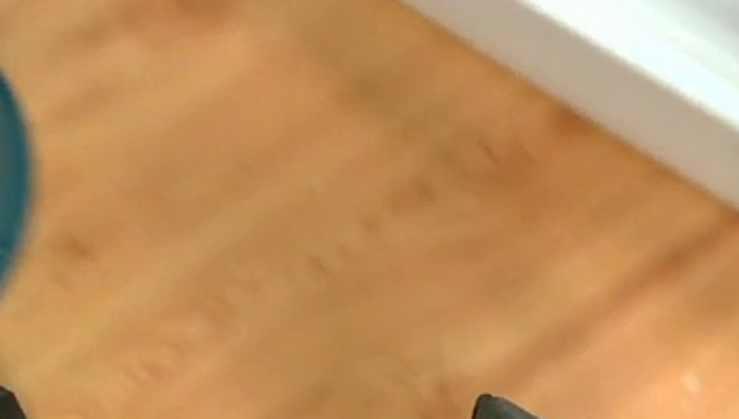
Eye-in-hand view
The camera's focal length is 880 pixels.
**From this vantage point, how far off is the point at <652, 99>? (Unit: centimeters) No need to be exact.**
Roughly 42 centimeters from the viewpoint.

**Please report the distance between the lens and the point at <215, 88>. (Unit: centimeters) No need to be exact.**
Around 52 centimeters.

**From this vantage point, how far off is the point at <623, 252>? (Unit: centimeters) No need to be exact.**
Maybe 49 centimeters.

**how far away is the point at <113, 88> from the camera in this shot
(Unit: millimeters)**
Around 516 millimeters.

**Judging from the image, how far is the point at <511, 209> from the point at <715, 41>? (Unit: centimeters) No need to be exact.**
Around 16 centimeters, point to point.

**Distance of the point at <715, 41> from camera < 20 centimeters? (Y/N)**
N

